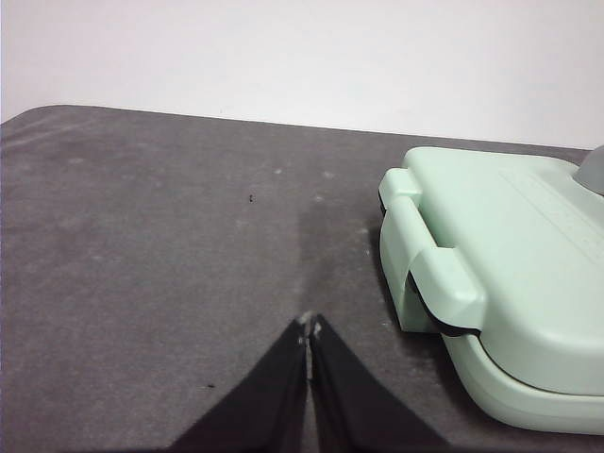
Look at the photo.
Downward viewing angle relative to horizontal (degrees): 30 deg
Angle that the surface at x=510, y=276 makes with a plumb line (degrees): 86 deg
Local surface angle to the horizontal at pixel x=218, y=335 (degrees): 0 deg
